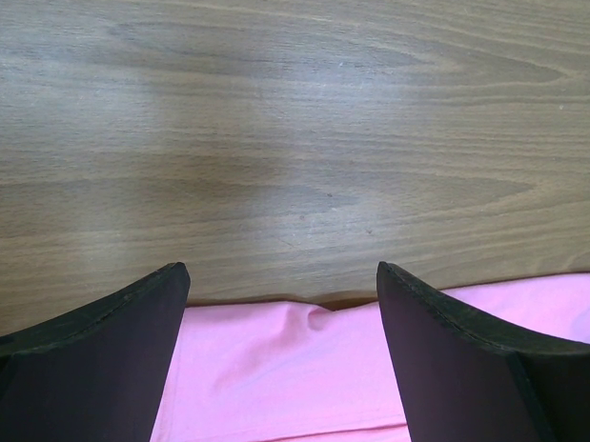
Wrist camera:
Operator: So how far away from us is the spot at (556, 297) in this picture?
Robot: 29.7 centimeters
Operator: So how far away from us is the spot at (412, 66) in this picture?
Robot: 20.7 centimeters
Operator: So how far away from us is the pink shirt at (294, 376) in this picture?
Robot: 25.0 centimeters
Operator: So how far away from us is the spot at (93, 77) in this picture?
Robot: 16.9 centimeters
